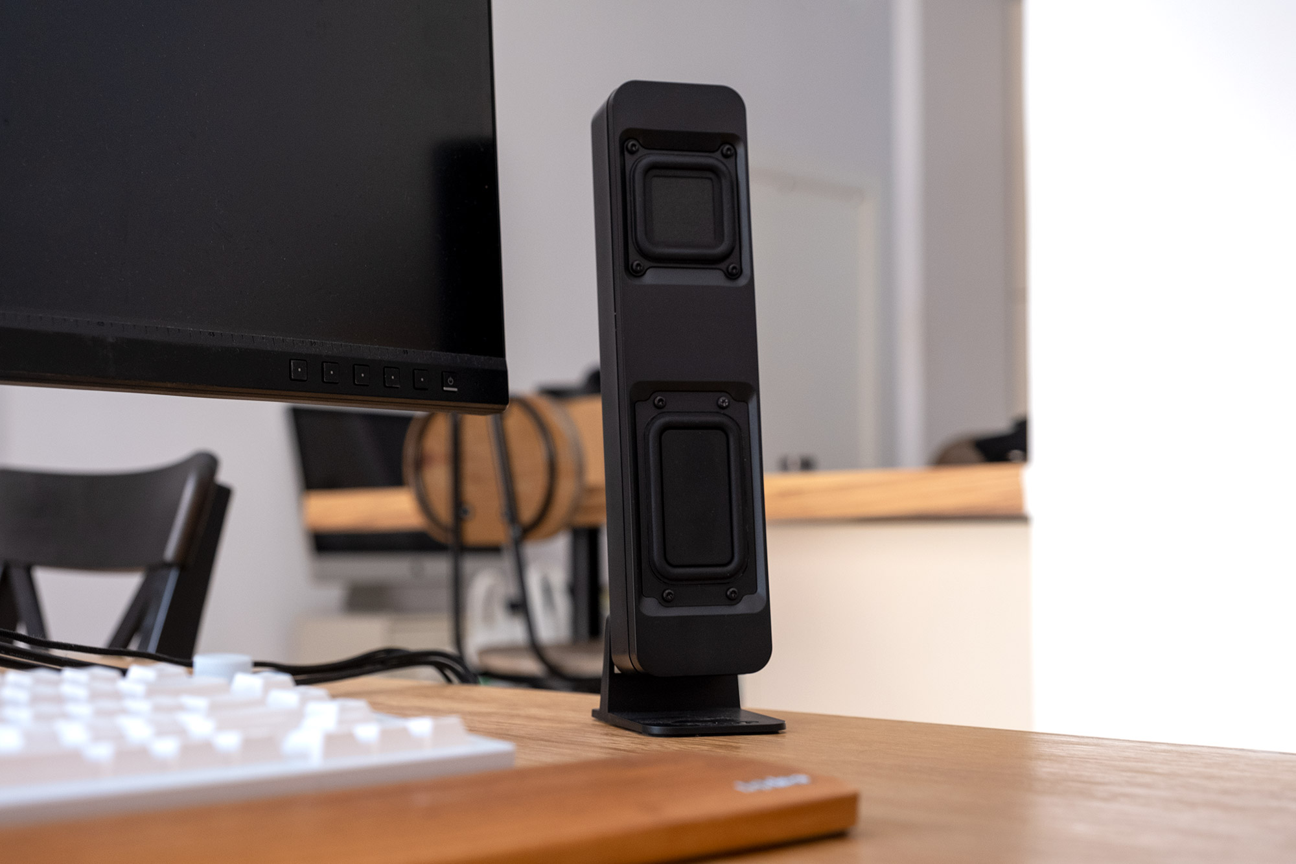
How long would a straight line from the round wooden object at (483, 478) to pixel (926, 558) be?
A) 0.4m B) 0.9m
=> B
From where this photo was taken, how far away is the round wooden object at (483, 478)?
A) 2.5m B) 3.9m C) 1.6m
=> A
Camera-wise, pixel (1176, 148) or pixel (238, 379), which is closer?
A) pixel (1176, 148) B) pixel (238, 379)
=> B
